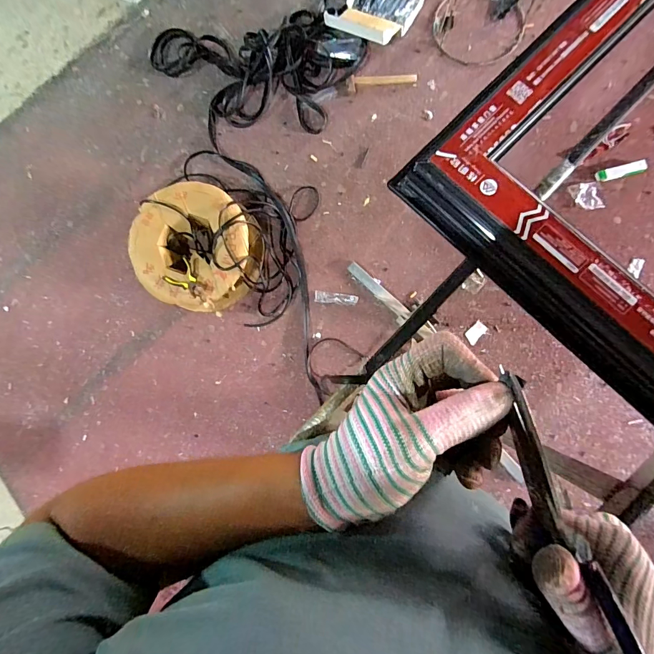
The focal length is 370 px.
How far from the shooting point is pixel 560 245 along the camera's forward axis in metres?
0.485

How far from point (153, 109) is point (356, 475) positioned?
6.579 ft

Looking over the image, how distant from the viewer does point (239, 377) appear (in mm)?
1511

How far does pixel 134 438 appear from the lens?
1542 millimetres

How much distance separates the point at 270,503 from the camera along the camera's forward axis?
0.262 meters

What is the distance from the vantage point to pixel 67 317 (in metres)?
1.602

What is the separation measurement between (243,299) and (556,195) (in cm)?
130.5

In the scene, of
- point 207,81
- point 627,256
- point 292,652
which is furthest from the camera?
point 207,81

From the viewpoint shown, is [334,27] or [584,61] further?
[334,27]

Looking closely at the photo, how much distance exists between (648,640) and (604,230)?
64.89 inches

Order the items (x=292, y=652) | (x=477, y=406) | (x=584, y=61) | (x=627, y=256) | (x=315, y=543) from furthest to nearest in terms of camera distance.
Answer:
(x=627, y=256)
(x=584, y=61)
(x=315, y=543)
(x=477, y=406)
(x=292, y=652)

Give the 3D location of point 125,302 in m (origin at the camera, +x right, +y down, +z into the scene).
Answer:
(-0.889, -0.106, 1.610)

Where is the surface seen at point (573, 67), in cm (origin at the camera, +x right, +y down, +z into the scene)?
(34.0, -35.9, 51.0)

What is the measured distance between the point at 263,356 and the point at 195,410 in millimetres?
353

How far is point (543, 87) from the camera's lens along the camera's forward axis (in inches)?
20.02

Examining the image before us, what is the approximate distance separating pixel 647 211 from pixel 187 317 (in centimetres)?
189.4

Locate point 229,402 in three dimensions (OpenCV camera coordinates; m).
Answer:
(-0.396, 0.307, 1.508)

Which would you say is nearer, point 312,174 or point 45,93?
point 312,174

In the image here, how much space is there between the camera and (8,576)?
0.732 feet

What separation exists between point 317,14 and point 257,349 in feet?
4.983

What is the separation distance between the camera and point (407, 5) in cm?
157.3

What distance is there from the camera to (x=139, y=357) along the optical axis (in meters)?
1.570
